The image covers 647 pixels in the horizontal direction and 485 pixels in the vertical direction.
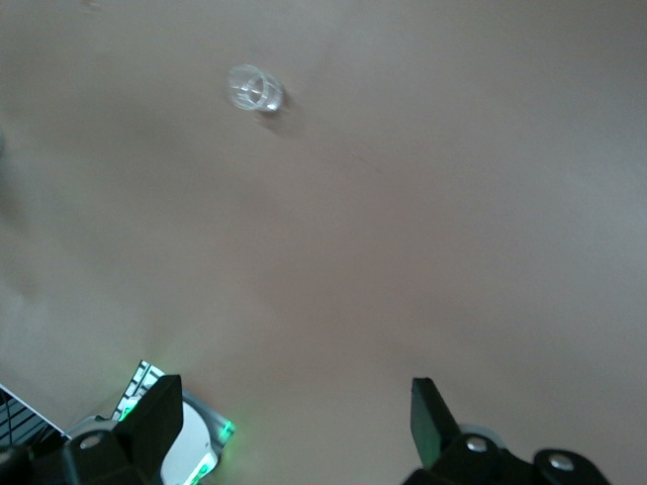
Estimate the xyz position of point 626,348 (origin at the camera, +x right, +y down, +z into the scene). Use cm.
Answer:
(36.7, 12.7, 47.3)

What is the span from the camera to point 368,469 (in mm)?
608

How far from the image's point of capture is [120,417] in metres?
0.71

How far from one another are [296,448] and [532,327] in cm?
40.6

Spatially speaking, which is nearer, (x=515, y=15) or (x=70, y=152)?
(x=515, y=15)

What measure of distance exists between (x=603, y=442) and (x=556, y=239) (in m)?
0.28

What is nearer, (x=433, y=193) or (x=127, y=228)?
(x=433, y=193)

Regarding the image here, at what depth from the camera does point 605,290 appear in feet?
1.52

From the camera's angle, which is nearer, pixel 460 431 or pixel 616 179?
pixel 460 431

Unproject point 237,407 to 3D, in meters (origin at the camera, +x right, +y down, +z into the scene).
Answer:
(-0.146, 0.268, 0.639)

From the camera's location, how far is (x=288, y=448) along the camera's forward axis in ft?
2.08

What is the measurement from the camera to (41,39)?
55.6cm

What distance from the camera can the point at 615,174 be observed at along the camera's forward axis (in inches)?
16.95

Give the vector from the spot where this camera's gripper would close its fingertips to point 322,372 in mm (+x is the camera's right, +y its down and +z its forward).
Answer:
(6, 131, 419)

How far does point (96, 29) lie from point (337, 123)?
1.191 feet

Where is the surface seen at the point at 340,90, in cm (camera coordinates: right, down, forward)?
(1.7, -18.8, 47.7)

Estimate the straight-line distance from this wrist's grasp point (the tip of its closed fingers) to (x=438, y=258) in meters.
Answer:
0.37

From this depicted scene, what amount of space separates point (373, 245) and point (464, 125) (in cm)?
18.2

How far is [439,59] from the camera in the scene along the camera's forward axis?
0.44m

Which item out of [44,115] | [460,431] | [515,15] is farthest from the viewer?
[44,115]

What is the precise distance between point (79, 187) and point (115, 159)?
0.09m

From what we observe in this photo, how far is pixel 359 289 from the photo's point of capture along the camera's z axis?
53.6cm

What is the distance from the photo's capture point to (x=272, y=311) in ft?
1.89

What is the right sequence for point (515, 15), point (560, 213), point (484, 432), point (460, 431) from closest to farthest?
point (460, 431), point (515, 15), point (560, 213), point (484, 432)

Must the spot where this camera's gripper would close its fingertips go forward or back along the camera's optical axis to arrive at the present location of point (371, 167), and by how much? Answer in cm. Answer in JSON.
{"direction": "forward", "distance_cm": 32.8}

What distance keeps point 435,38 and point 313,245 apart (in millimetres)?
289

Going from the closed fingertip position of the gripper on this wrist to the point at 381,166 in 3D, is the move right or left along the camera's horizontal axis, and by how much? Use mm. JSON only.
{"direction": "right", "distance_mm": 80}
